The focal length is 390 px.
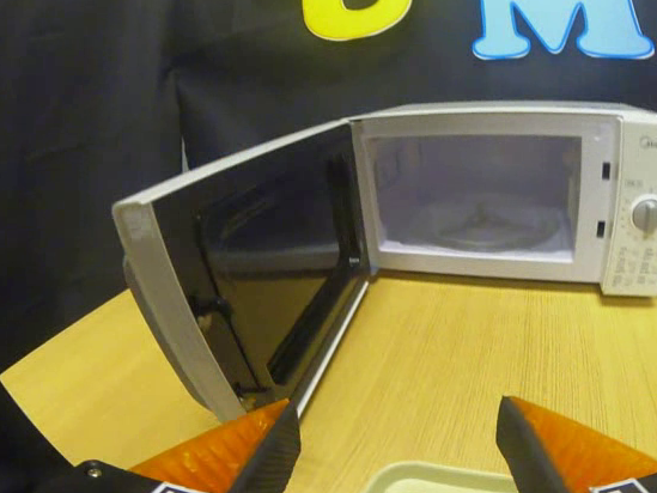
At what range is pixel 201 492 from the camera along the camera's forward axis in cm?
7.3

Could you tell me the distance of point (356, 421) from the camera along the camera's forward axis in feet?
1.01

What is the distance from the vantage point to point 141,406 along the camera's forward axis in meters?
0.37

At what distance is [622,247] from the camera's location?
1.103 feet

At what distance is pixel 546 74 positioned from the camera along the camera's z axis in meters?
0.57

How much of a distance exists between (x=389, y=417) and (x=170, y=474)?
0.849ft

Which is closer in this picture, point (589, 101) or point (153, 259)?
point (153, 259)

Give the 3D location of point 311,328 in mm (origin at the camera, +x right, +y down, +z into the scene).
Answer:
(-17, 86, 353)

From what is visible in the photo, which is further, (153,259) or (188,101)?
(188,101)

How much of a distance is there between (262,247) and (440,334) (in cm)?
22.8

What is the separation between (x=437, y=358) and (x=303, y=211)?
0.688ft

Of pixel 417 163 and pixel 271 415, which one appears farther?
pixel 417 163

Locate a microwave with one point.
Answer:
(516, 196)

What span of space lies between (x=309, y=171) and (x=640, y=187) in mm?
334

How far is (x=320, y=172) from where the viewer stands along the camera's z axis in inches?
15.11

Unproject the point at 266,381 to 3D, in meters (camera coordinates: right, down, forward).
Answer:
(-0.048, 0.110, 0.265)

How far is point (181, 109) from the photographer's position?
1.03 metres

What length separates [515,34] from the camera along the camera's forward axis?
0.57 metres
